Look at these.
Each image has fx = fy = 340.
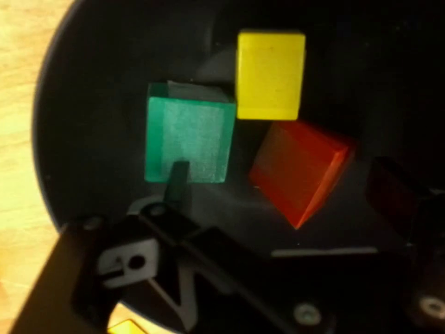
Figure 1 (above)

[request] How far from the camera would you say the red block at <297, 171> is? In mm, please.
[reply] Around 159 millimeters.
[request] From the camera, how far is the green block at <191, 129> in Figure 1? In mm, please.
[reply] Estimated at 147 millimeters.
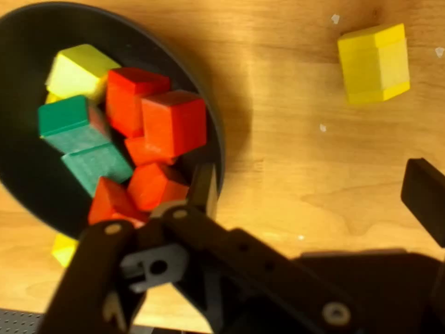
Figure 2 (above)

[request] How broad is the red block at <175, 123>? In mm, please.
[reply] 43 millimeters or so.
